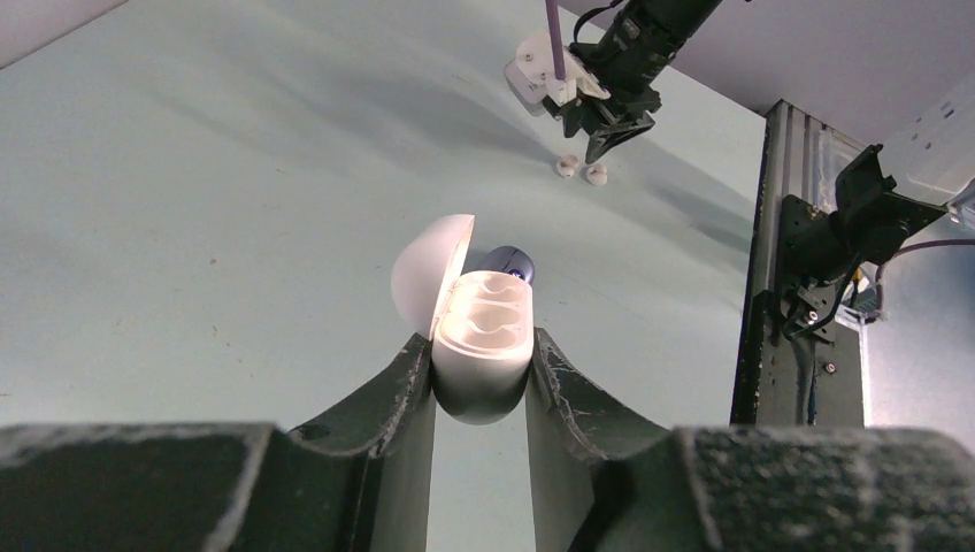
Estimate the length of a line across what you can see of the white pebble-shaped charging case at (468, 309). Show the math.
Real size: about 5.1 cm
Endpoints: (431, 225), (512, 408)
Apparent size = sqrt((512 - 431)^2 + (408 - 225)^2) = 200 px
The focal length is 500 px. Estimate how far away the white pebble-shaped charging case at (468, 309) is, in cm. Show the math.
Depth = focal length * real size / apparent size = 500 * 5.1 / 200 = 12.8 cm
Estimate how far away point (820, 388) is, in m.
0.489
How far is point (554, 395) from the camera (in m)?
0.092
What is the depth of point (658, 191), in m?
0.572
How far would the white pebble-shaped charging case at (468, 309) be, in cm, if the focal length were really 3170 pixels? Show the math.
Depth = focal length * real size / apparent size = 3170 * 5.1 / 200 = 80.8 cm
